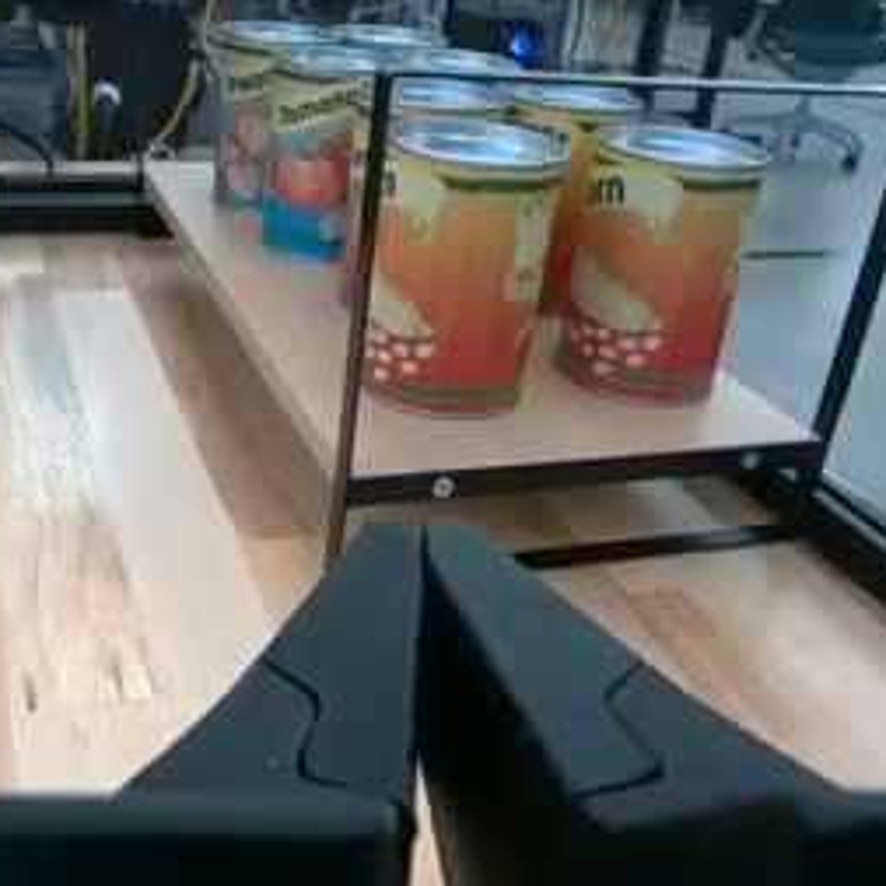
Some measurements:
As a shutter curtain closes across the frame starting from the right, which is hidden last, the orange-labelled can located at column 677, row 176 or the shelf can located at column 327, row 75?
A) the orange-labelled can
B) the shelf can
B)
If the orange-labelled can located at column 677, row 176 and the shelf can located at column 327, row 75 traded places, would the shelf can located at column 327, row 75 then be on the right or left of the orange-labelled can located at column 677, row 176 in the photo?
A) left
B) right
B)
